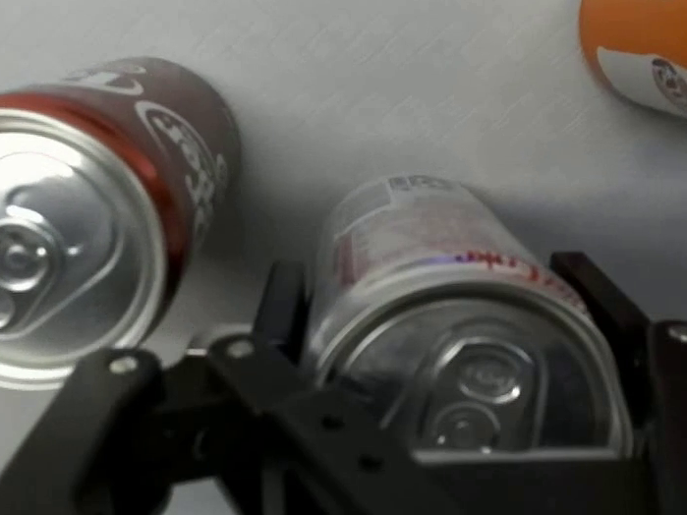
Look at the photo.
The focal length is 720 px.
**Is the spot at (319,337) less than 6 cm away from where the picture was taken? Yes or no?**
No.

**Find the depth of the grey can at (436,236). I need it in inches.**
5.5 in.

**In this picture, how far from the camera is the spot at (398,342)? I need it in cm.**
12.0 cm.

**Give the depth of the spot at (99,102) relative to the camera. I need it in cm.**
13.9 cm.

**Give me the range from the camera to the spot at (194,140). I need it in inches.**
6.6 in.

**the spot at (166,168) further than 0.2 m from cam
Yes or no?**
No.

